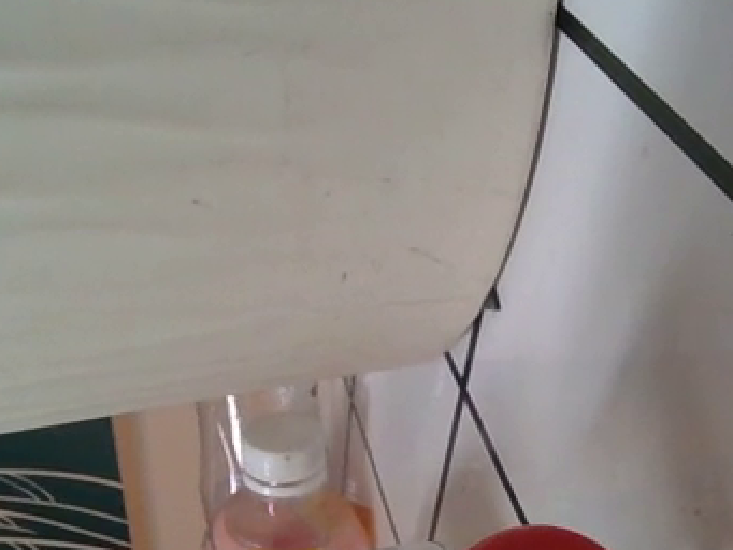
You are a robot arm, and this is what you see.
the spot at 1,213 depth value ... 143 mm.
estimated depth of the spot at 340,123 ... 151 mm.
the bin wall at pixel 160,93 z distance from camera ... 139 mm.
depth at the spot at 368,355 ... 208 mm.
